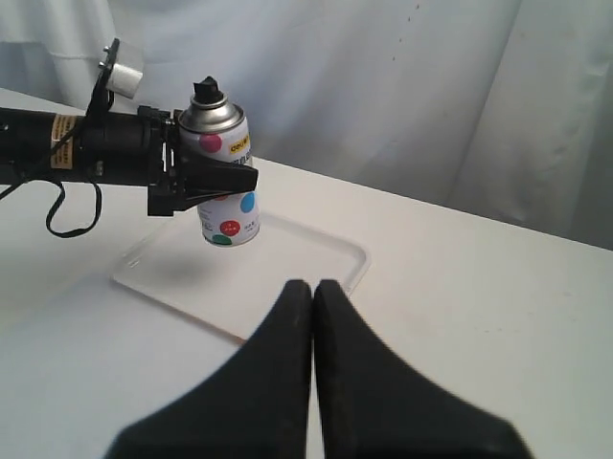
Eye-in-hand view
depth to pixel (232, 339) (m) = 0.47
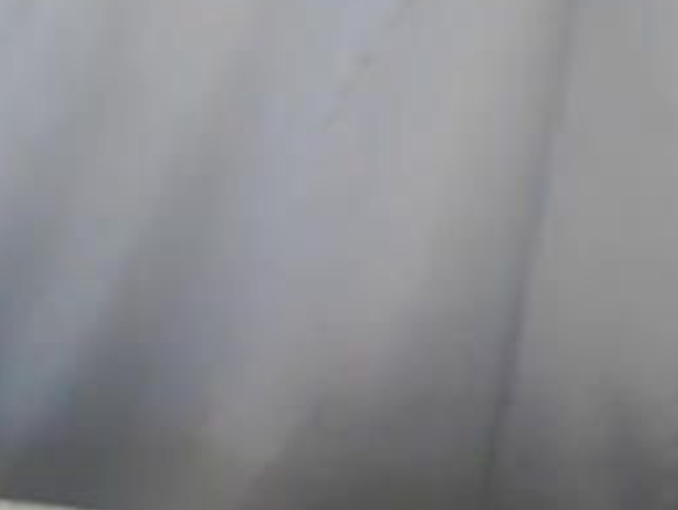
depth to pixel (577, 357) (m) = 0.88
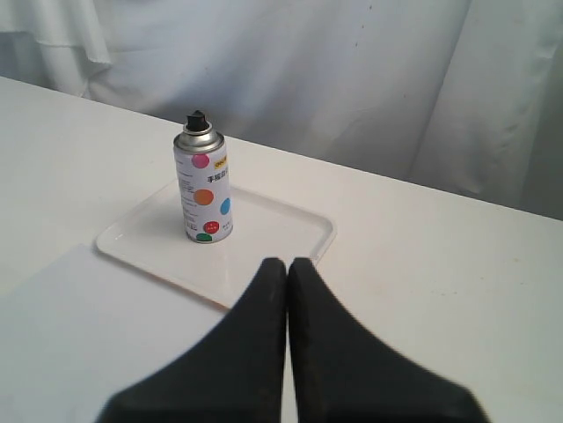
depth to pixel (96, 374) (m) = 0.40
